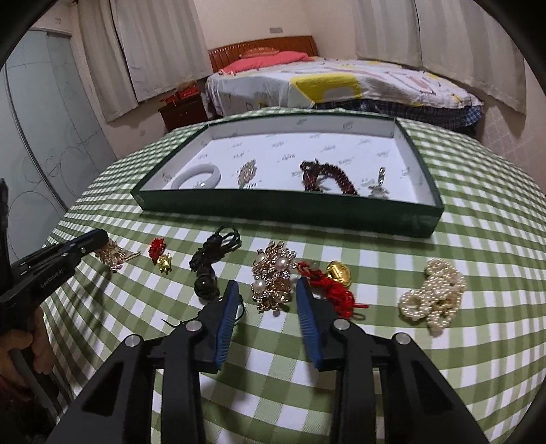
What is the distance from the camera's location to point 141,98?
1.626 metres

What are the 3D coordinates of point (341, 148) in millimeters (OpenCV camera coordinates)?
(101, -115, 252)

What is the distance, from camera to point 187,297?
0.488 ft

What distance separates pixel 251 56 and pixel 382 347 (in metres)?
2.431

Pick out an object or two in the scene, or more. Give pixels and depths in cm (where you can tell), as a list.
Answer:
- gold bell [336,276]: 12.9 cm
- dark bead [212,259]: 16.5 cm
- gold charm [160,254]: 18.4 cm
- green tray [286,212]: 17.0 cm
- chain [114,256]
- small gold brooch [247,172]: 23.8 cm

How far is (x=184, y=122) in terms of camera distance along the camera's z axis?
72.46 inches

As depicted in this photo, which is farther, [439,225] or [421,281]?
[439,225]

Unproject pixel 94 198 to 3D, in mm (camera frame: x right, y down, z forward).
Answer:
(-404, -85, 365)

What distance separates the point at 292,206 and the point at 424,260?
115 mm

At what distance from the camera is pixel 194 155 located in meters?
0.330

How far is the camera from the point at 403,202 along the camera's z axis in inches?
4.77

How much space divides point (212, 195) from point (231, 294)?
4.16 inches

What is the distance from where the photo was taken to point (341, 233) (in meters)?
0.161

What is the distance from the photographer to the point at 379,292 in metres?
0.121

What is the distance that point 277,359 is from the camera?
10.8 cm

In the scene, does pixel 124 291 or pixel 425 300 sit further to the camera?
pixel 124 291

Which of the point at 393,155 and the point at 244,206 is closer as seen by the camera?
the point at 244,206

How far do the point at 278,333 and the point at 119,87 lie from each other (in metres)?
2.661
